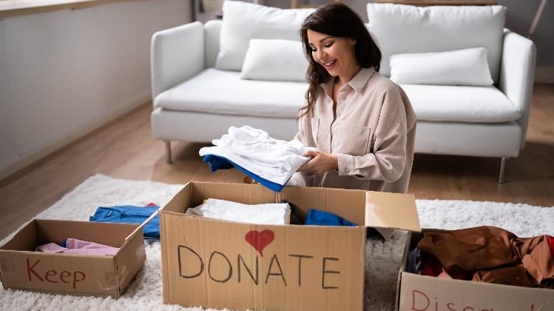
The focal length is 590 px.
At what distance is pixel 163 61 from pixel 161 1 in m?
1.99

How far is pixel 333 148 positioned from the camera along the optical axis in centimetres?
192

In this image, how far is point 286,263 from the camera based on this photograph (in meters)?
1.57

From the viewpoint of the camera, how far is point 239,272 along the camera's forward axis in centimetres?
161

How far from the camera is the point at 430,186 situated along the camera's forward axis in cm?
281

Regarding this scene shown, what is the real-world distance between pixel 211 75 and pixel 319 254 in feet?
6.60

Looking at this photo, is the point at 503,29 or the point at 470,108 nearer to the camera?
the point at 470,108

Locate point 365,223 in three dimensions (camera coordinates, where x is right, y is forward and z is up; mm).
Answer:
(227, 1512, -173)

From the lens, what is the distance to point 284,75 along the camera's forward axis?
10.6 feet

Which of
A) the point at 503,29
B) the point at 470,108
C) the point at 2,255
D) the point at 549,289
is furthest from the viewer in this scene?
the point at 503,29

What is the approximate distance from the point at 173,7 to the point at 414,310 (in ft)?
13.6

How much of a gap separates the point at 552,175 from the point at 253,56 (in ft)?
5.48

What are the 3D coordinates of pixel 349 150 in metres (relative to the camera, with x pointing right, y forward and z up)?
(0.23, 1.86, 0.02)

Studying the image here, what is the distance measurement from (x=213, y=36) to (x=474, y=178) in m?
1.75

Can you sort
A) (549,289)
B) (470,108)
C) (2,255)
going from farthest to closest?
(470,108) > (2,255) > (549,289)

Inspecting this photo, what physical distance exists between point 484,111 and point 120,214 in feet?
5.56

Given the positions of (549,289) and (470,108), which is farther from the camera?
(470,108)

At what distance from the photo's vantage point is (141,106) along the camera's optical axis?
4.45m

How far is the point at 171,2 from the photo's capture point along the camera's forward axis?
5.08 metres

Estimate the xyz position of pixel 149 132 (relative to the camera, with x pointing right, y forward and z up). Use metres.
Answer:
(-0.80, 3.72, 0.15)

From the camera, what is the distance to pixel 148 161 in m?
3.16

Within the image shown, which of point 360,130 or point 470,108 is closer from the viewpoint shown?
point 360,130

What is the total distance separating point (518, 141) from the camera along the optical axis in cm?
276
